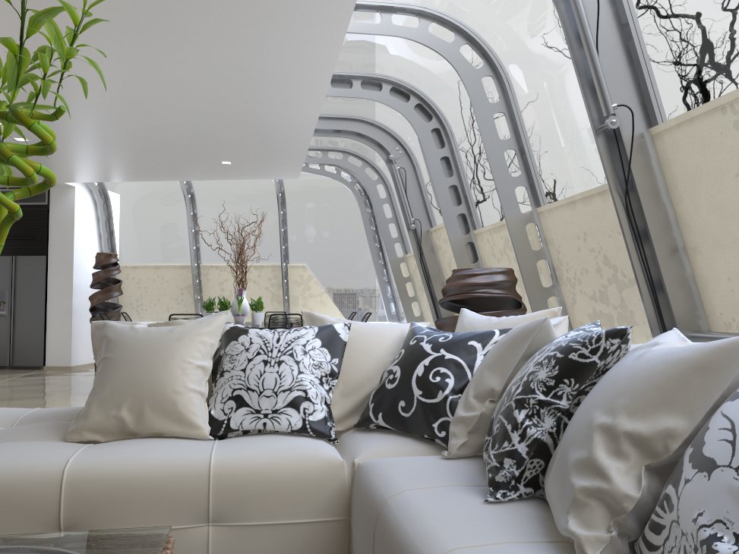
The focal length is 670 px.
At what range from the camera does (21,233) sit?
10749 millimetres

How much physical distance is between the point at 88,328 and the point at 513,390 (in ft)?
34.6

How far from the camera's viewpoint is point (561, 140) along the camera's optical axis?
462cm

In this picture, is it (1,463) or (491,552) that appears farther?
(1,463)

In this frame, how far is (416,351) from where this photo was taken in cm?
264

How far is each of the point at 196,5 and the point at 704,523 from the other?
4217 millimetres

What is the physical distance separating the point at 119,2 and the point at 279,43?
1.13m

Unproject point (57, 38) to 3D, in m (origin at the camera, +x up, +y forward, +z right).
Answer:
(0.50, 1.42, -0.66)

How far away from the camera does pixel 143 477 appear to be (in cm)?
219

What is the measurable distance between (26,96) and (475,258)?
177 inches

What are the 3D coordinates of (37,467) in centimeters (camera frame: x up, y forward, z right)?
(-61, 217, -107)

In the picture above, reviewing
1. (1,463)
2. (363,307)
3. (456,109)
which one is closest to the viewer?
(1,463)

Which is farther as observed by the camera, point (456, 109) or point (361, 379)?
point (456, 109)

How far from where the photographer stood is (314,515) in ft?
7.40

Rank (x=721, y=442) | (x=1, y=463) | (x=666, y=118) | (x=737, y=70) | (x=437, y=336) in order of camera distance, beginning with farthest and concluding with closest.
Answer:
1. (x=666, y=118)
2. (x=737, y=70)
3. (x=437, y=336)
4. (x=1, y=463)
5. (x=721, y=442)

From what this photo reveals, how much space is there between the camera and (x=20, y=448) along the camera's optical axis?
2347 millimetres

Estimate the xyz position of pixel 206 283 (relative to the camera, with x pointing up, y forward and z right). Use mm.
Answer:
(-112, 11761, -2850)

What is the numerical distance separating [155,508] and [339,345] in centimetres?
98

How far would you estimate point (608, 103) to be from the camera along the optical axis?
11.5 ft

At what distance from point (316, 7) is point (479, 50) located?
1.47 meters

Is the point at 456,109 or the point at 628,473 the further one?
the point at 456,109

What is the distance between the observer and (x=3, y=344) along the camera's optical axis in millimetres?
10677

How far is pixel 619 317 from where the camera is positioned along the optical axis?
4.43 m
